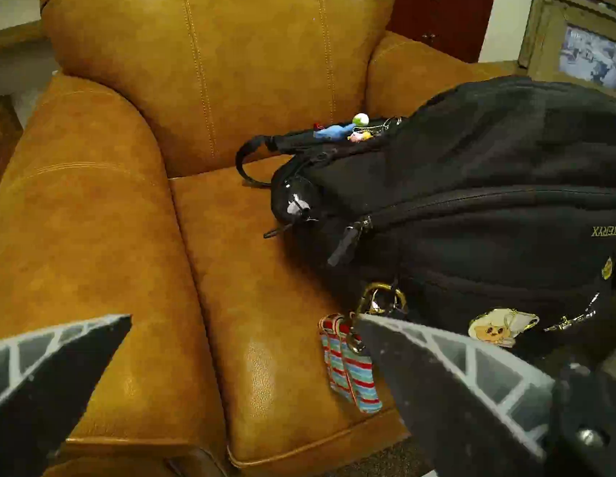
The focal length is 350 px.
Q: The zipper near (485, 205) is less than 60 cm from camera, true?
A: Yes
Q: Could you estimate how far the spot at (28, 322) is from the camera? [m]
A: 0.249 m
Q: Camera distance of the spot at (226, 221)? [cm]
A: 57.3 cm
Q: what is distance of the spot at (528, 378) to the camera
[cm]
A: 7.4 cm
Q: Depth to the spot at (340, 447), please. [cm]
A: 41.2 cm
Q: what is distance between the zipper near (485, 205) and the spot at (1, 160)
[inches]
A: 41.6 in
